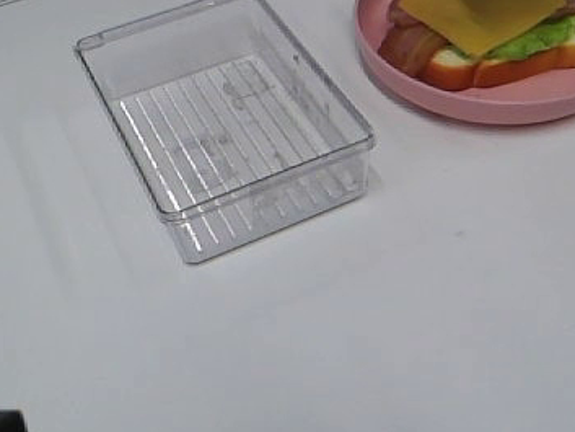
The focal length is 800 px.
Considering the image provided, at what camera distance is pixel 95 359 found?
43.4 centimetres

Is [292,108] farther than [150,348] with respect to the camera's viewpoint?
Yes

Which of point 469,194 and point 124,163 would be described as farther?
point 124,163

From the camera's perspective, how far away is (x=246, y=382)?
41.6 cm

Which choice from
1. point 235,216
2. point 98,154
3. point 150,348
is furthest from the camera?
point 98,154

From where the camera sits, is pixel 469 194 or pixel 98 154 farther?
pixel 98 154

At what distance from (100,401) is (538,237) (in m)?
0.261

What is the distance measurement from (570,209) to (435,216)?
8.1 centimetres

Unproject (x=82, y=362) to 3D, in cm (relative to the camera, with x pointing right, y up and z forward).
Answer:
(-10.9, -7.9, 43.4)

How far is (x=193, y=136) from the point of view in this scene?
21.75 inches

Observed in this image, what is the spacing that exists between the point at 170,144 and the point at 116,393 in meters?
0.191

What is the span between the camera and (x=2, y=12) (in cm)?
67.4

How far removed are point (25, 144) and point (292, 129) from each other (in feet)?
0.596

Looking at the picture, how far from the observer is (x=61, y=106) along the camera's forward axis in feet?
1.917

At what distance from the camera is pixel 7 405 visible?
42.0 centimetres

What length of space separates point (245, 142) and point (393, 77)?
0.358 ft

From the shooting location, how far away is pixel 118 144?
1.811ft

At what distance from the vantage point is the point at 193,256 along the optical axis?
475 millimetres

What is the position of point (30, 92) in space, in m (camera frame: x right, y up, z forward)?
(-0.186, 0.089, 0.599)

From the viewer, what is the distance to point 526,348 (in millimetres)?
413

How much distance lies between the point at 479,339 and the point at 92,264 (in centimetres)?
22.8

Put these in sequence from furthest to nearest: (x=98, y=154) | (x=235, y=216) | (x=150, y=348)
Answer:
(x=98, y=154), (x=235, y=216), (x=150, y=348)

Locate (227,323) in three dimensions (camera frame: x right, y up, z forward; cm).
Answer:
(-3.3, -5.9, 44.3)
